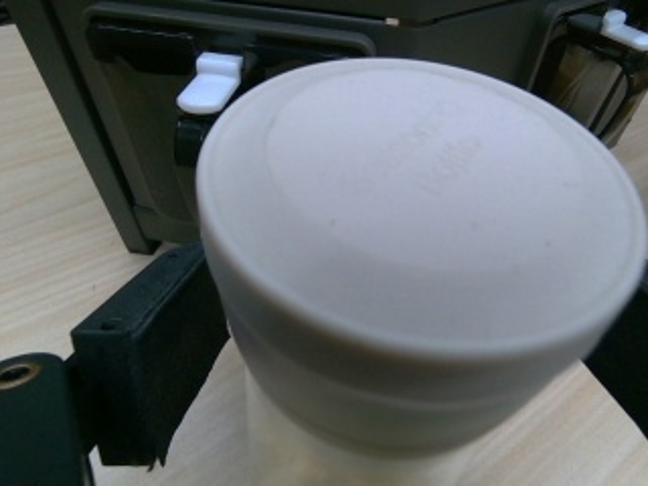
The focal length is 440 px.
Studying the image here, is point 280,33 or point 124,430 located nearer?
point 124,430

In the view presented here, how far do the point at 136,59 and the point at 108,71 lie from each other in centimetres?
1.2

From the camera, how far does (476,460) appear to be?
151 millimetres

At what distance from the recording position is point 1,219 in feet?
0.73

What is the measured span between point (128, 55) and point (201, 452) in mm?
127

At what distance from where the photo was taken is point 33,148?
10.50 inches

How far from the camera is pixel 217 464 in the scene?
0.489ft

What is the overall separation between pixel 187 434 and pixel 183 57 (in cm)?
12.3

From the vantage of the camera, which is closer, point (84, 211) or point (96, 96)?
point (96, 96)

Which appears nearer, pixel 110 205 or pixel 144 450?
pixel 144 450

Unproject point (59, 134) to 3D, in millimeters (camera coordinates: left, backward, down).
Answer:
(159, -276, -65)

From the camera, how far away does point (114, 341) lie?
0.07m

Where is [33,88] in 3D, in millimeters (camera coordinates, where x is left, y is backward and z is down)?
(198, -315, -106)

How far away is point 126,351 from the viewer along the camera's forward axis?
0.07 m

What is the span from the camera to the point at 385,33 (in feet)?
0.38

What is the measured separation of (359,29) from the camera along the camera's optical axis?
0.379ft

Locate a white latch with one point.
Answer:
(213, 82)

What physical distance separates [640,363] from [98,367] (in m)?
0.09
